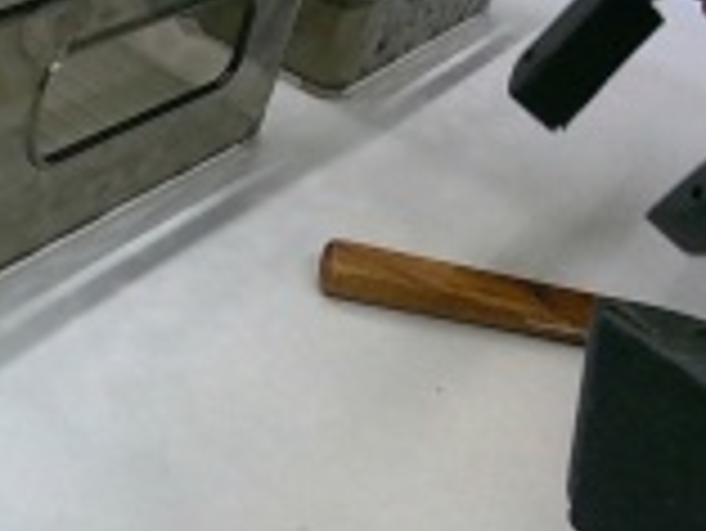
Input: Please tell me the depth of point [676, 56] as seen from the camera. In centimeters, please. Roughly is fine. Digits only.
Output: 50
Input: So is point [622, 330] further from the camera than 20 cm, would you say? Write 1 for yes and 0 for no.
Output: 0
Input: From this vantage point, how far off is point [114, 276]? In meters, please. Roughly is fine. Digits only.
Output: 0.25
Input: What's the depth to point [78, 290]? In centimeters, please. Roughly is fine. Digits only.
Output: 25
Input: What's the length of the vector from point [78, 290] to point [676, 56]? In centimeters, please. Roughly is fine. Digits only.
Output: 35
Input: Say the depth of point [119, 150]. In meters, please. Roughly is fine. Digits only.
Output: 0.26
